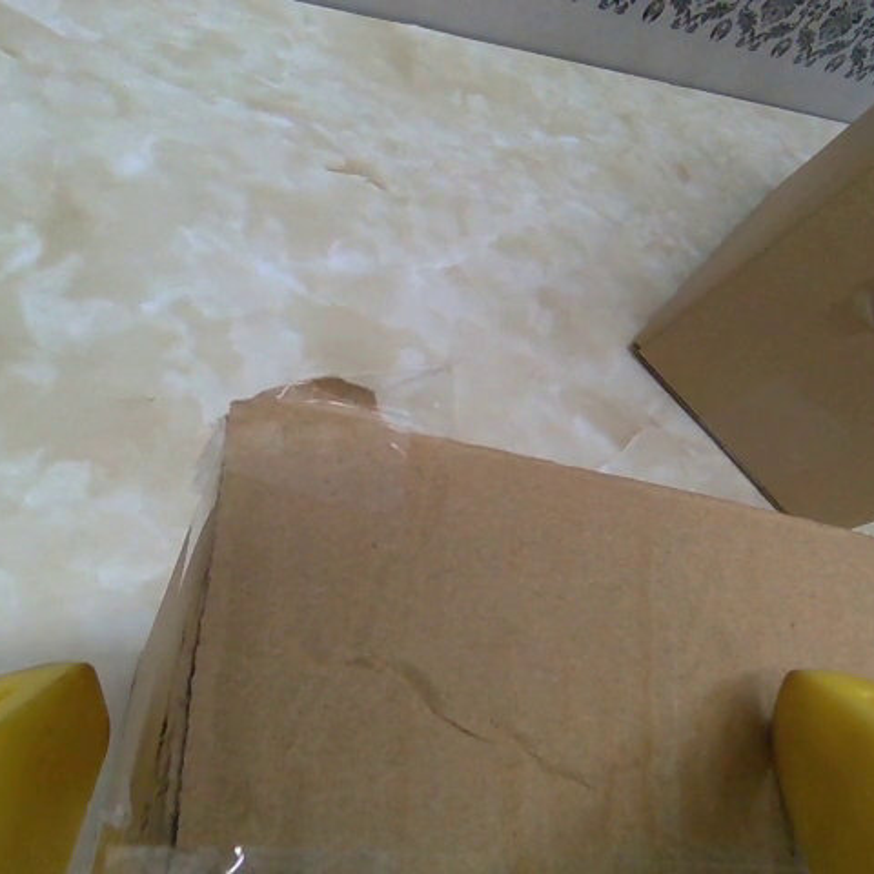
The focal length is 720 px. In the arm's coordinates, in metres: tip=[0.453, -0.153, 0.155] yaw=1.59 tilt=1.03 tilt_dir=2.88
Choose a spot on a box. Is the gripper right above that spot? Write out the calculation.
Box: pixel (842, 345)
Where the gripper would land: (438, 704)
Offset right in the picture ≈ 0.201 m
Offset up in the picture ≈ 0.157 m
Picture right, in the arm's axes = (cos(yaw), sin(yaw)) = (cos(1.59), sin(1.59)) = (-0.019, 1.000)
Picture up, in the arm's axes = (-sin(yaw), cos(yaw)) = (-1.000, -0.019)
Move = offset right · picture right + offset up · picture up = 0.201 · (-0.019, 1.000) + 0.157 · (-1.000, -0.019) = (-0.161, 0.198) m
New position = tip + move = (0.453, -0.153) + (-0.161, 0.198) = (0.292, 0.045) m
Distance to move = √((-0.161)² + 0.198²) = 0.255 m
Lined up (within 0.02 m)? 0.255 ≥ 0.02, so no
